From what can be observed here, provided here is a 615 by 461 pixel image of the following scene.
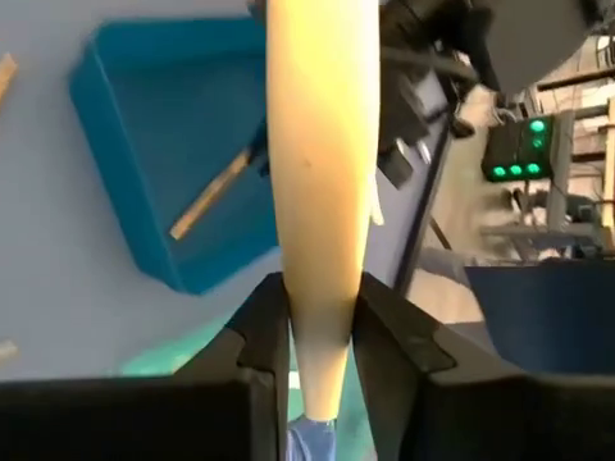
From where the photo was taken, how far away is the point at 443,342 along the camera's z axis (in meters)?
0.07

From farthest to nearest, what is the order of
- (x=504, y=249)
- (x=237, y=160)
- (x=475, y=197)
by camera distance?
(x=504, y=249) → (x=475, y=197) → (x=237, y=160)

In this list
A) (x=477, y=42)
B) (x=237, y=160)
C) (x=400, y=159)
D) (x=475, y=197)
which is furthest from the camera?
(x=475, y=197)

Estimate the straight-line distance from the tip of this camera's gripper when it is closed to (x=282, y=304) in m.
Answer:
0.03

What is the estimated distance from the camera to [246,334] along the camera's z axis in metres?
0.07

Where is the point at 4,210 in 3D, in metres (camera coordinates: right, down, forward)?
(-0.195, -0.013, 0.253)

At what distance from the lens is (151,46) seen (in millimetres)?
320

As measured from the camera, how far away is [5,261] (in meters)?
0.25

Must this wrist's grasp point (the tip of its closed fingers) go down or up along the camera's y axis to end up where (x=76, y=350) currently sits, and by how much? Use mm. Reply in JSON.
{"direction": "down", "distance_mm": 68}

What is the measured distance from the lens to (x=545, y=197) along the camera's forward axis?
11.981 feet

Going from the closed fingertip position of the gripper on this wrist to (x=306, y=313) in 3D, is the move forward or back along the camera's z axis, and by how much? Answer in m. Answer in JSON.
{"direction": "back", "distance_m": 0.018}

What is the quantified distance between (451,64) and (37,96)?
10.78 inches

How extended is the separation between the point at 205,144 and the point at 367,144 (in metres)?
0.33

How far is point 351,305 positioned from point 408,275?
22.29 inches

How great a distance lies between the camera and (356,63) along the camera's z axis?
6.3 centimetres

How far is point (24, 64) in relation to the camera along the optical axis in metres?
0.26

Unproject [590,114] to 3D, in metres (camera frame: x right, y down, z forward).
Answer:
(2.392, -0.986, 3.725)

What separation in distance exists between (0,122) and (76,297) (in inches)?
5.00

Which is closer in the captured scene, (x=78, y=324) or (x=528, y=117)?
(x=78, y=324)

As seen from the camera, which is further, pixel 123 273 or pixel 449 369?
pixel 123 273

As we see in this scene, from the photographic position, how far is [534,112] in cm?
411.8

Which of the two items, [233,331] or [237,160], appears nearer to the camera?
[233,331]

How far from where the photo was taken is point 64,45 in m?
0.28

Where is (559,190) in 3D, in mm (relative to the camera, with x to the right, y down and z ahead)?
(1978, -319, 3447)

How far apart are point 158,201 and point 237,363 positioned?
0.985 ft

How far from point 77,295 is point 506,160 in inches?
149.22

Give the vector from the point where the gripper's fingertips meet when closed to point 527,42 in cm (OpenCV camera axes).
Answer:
(11.9, -12.2, 12.9)
